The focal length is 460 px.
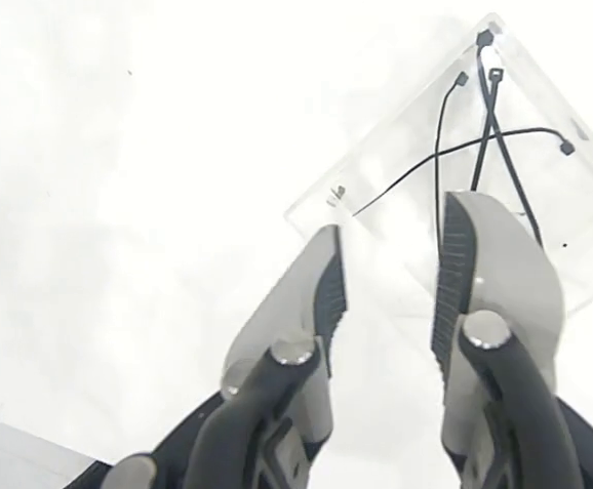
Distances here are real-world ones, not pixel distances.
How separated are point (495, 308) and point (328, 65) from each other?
123 mm

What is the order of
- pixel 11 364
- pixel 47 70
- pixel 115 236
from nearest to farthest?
1. pixel 47 70
2. pixel 115 236
3. pixel 11 364

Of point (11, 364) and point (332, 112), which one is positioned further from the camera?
point (11, 364)

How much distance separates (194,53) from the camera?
19.2 cm

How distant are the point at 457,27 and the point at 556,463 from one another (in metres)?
0.15

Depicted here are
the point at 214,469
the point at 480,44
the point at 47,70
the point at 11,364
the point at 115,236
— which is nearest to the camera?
the point at 214,469

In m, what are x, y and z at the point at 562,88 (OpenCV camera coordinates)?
(0.098, -0.058, 0.150)

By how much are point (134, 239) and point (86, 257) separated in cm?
3.0

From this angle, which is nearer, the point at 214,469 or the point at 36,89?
the point at 214,469

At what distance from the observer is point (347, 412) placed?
0.24 meters

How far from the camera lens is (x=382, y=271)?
0.662 feet

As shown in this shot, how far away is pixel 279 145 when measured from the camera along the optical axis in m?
0.20

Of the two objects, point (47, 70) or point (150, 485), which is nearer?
point (150, 485)

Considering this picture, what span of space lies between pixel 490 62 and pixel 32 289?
24.8 cm

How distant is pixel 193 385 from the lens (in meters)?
0.26

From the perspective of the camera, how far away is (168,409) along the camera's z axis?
0.28 meters

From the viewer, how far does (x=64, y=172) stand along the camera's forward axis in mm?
234

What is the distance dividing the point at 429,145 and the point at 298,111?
55 mm

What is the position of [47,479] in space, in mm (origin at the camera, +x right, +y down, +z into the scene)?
(-649, 637, 1441)

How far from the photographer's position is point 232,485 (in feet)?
0.23

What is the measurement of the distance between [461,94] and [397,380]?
138 millimetres

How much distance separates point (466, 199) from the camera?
113mm

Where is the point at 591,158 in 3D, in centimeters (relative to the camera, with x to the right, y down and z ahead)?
(11.3, -3.3, 15.5)
